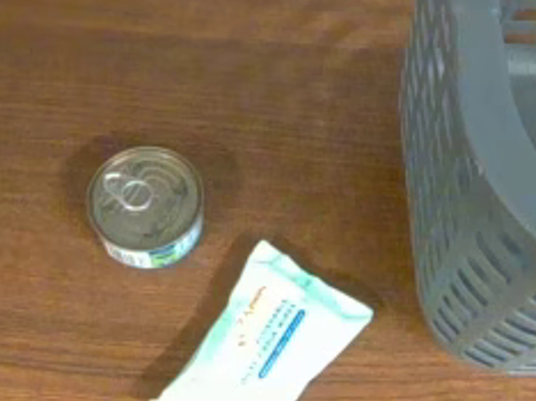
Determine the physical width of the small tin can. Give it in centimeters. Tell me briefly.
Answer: Looks like 7.4 centimetres.
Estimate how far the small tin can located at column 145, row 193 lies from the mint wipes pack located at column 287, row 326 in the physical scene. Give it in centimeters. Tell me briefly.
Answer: They're about 12.5 centimetres apart.
